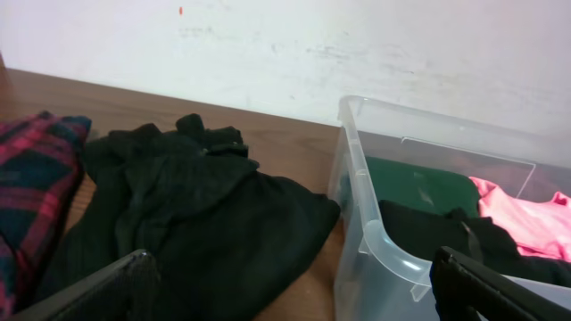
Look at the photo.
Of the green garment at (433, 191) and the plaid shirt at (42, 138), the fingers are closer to the green garment.
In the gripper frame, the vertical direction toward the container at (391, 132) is down.
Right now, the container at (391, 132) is 0.334 meters from the gripper tips.
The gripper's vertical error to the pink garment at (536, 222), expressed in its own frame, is 0.148 meters down.
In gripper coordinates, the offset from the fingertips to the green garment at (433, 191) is 0.169 meters right, 0.106 meters down and 0.214 meters forward.
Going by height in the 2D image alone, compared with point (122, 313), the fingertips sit higher.
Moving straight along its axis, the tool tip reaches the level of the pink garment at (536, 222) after 0.210 meters.
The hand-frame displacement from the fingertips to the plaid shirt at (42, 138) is 0.273 meters left, 0.046 meters down and 0.227 meters forward.
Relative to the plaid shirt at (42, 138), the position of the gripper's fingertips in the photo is lower.
